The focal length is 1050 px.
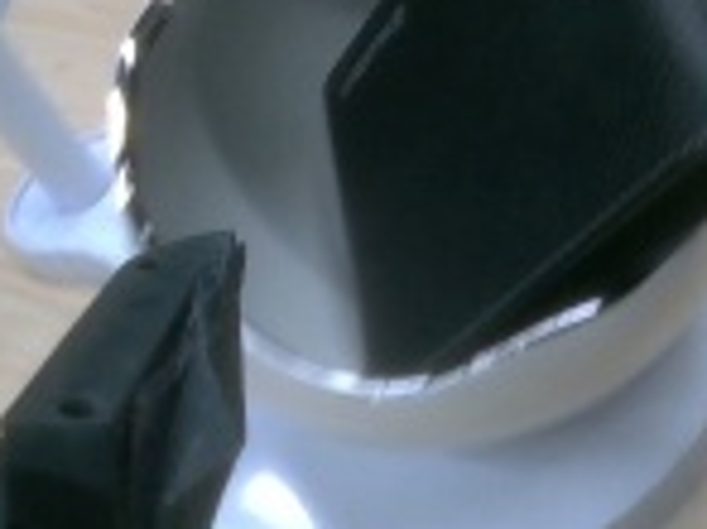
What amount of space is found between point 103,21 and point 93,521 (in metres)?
0.428

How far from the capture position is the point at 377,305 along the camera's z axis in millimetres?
209

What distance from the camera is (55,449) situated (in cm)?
6.9

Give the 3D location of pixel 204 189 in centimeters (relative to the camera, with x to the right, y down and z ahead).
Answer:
(-3.2, -1.6, 22.9)

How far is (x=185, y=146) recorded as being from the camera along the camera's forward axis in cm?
23.2

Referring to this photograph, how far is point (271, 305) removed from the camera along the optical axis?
220mm

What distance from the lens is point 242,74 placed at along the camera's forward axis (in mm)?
234

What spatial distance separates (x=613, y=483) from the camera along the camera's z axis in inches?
8.97

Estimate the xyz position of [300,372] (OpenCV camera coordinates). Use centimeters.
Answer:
(-0.9, 2.0, 19.8)

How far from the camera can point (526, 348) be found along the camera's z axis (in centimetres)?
18.5

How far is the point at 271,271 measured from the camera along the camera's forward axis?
0.734 ft

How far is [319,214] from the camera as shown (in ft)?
0.739

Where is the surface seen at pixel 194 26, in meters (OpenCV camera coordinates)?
(-0.034, -0.052, 0.231)
